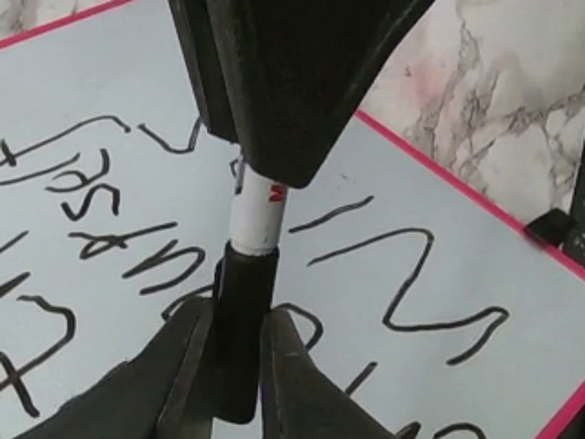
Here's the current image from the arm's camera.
Depth comparison between pixel column 547, row 245 and pixel column 504, row 363: which is farther?
That would be pixel column 547, row 245.

between pixel column 277, row 399 and pixel column 88, row 178 which is further from camera
pixel column 88, row 178

Find the depth of pixel column 376, row 209. No need to be exact.
Maybe 352 mm.

I want to know how far pixel column 569, row 303 is from the camera. No need to be exact.
I'd estimate 328 mm.

Need depth of pixel column 391, row 263 from the camera. No need to be exact.
Roughly 329 mm.

